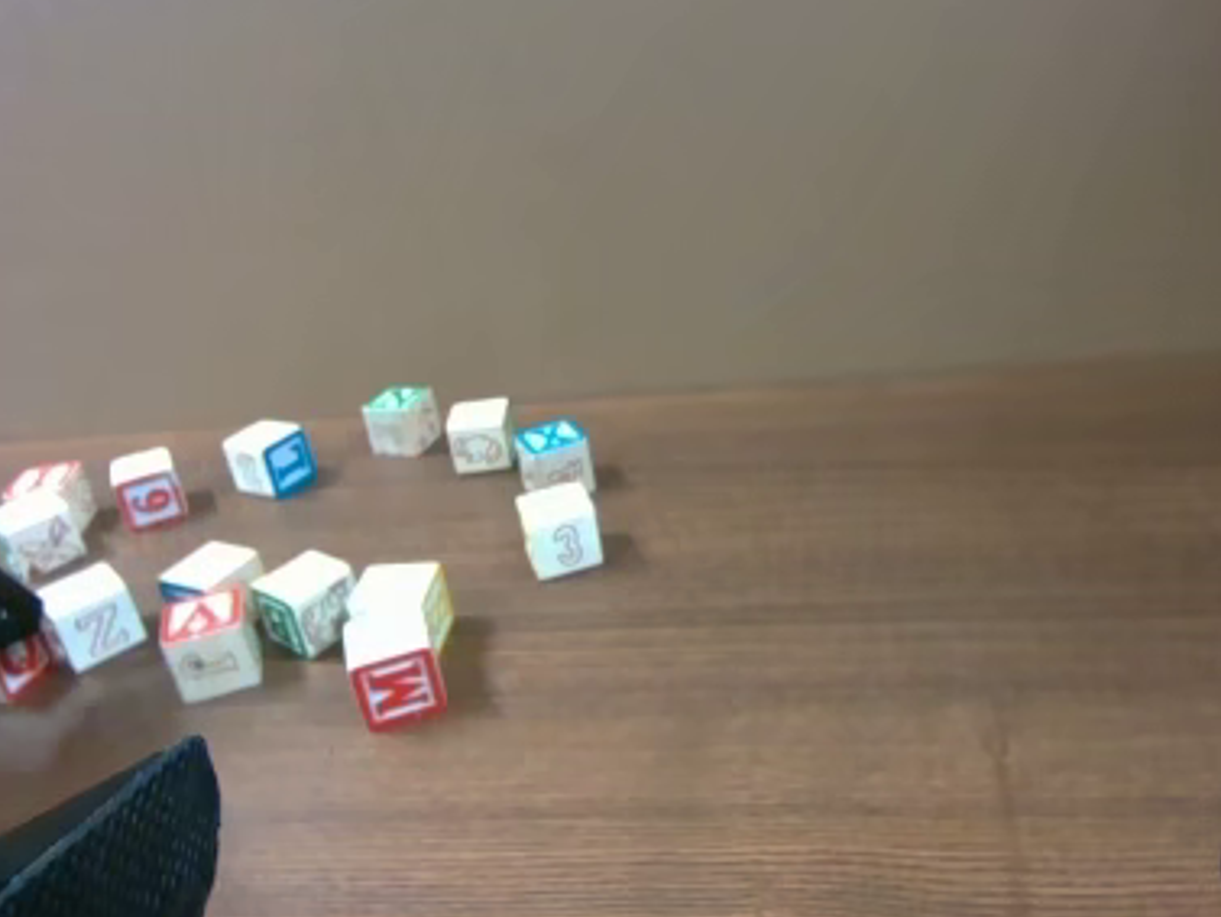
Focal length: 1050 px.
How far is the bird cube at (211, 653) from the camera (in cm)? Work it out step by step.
Actual size ≈ 3.8 cm
Edges: (196, 599), (223, 692)
Size in the image = √((223 - 196)² + (692 - 599)²) = 97 px
Depth = focal length · actual size / size in the image = 1050 · 3.8 / 97 = 41.1 cm
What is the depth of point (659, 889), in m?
0.310
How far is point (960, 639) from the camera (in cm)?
40.1
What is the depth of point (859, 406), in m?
0.595
